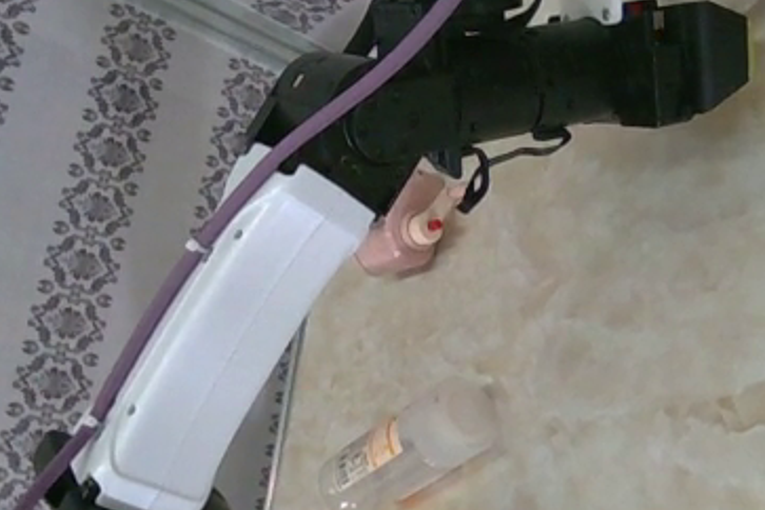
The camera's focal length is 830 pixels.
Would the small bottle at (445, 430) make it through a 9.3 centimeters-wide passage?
Yep
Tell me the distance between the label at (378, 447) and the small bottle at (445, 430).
The Euclidean distance from the label at (378, 447) to the small bottle at (445, 430) measures 6.3 centimeters.
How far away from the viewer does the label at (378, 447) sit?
The label at (378, 447) sits 60.7 centimeters from the camera.
